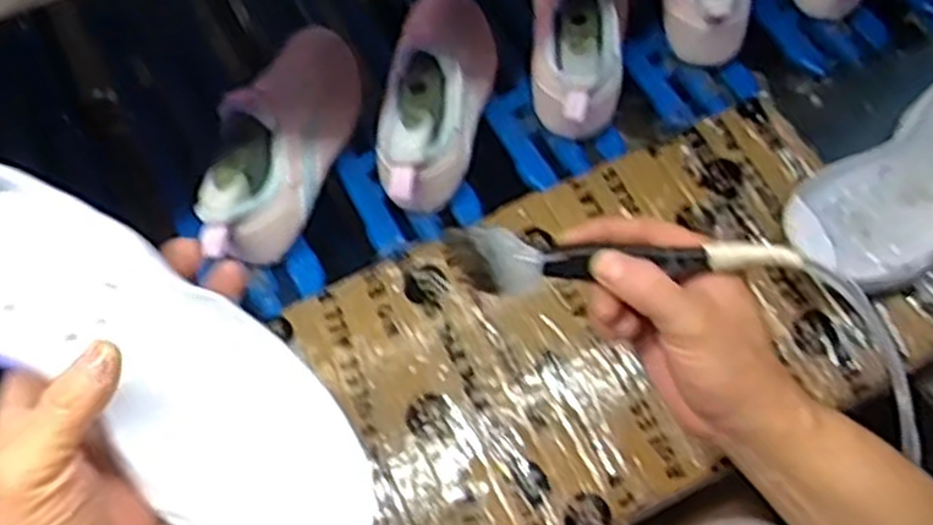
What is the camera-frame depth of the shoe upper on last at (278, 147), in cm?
69.4
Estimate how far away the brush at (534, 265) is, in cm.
45.1
